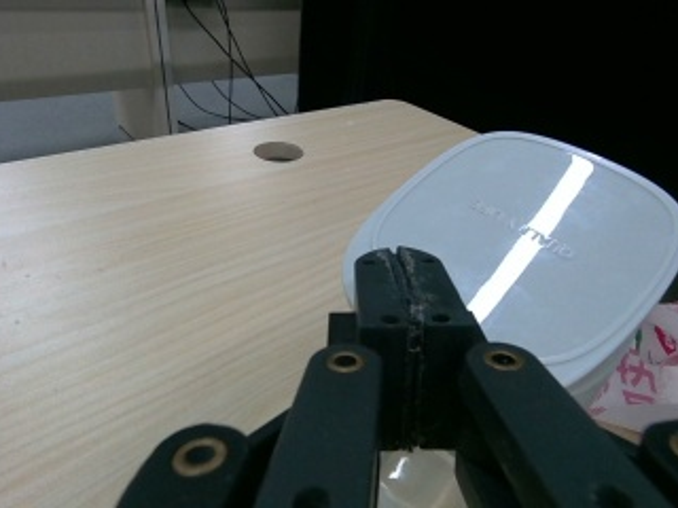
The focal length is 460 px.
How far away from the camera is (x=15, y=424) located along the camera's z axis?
0.204m

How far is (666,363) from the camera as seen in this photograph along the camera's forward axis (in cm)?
19.4

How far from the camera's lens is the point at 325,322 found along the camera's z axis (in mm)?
271

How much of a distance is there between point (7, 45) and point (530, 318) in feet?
5.173

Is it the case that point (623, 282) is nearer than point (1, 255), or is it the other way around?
point (623, 282)

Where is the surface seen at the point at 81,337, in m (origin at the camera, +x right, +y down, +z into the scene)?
(-0.135, 0.044, 0.246)

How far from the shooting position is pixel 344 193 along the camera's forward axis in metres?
0.401

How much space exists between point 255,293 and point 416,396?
8.43 inches

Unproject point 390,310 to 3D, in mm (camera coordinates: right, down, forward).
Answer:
(10, 10, 85)

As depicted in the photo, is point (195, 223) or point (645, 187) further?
point (195, 223)

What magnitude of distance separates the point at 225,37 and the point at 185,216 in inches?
53.40

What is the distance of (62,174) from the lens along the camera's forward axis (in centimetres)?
38.2

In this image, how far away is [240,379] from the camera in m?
0.233

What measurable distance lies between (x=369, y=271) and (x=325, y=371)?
4.0 cm

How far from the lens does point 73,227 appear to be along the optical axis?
12.77 inches

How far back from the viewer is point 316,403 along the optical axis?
0.203 feet

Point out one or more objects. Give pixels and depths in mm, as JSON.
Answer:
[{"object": "tilted white lid", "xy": [524, 248], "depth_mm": 120}]
